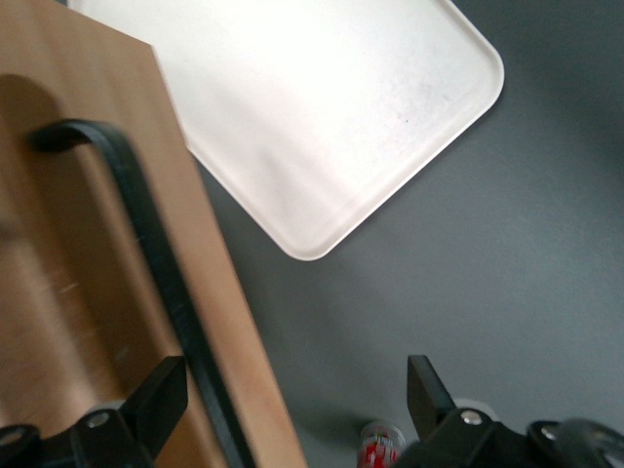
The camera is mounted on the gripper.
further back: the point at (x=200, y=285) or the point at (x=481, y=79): The point at (x=481, y=79)
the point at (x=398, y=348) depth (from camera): 41.2 cm
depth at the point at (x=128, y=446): 8.4 cm
